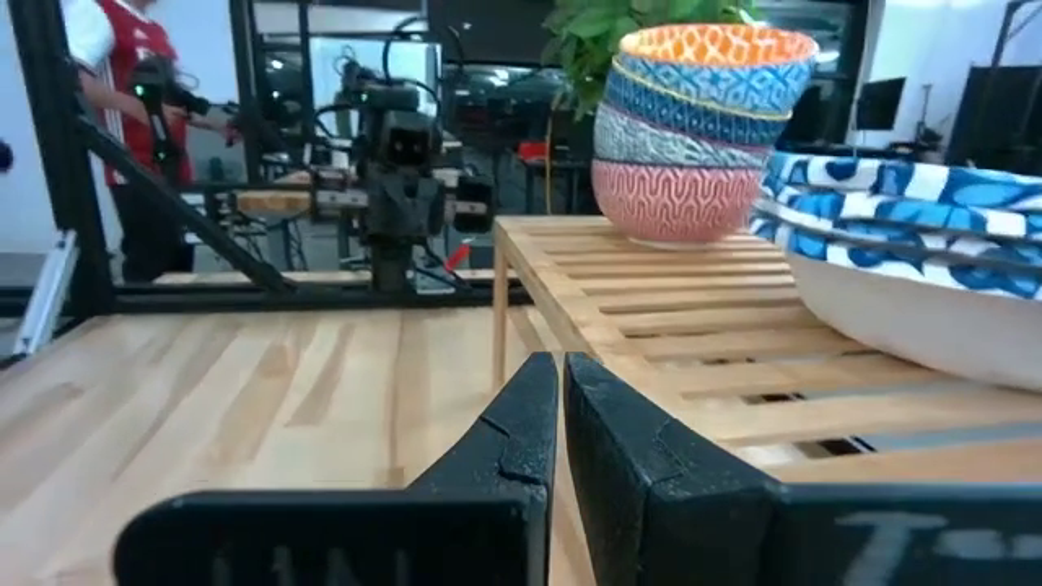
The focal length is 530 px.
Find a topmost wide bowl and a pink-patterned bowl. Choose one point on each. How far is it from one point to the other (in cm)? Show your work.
Topmost wide bowl: at (736, 67), depth ~ 30.0 cm
Pink-patterned bowl: at (674, 205), depth ~ 32.9 cm
Offset across the image ~ 7.9 cm
Depth offset = 32.9 - 30.0 = 2.9 cm
Total distance = sqrt(offset across the image**2 + depth offset**2) = sqrt(7.9**2 + 2.9**2) = 8.4 cm
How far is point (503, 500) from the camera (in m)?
0.035
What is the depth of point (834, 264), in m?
0.163
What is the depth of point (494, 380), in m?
0.505
